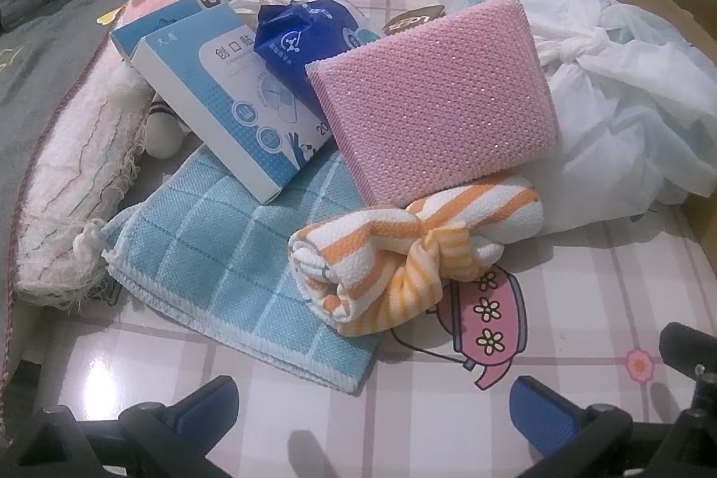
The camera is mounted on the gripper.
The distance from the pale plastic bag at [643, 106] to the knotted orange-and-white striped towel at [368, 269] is 0.185 m.
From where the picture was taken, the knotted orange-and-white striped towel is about 0.169 m away.
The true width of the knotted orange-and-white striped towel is 0.042 m.
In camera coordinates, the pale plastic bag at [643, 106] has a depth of 0.200 m.
